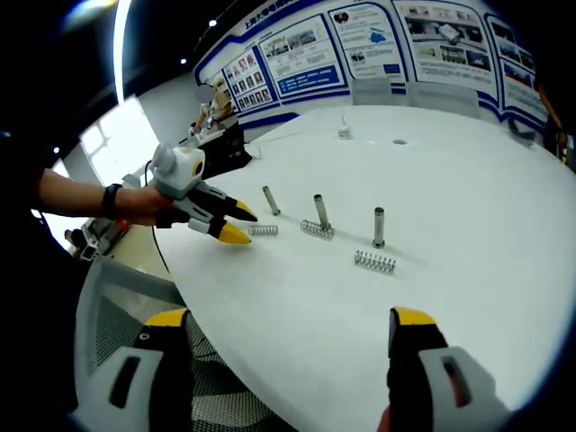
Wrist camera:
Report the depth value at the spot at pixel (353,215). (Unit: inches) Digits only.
11.2
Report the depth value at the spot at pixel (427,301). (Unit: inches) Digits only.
5.9
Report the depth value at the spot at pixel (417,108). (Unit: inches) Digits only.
26.6
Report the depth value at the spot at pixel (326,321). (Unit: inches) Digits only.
7.1
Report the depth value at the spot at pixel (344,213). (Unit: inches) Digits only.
11.5
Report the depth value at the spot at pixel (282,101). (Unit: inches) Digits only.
99.0
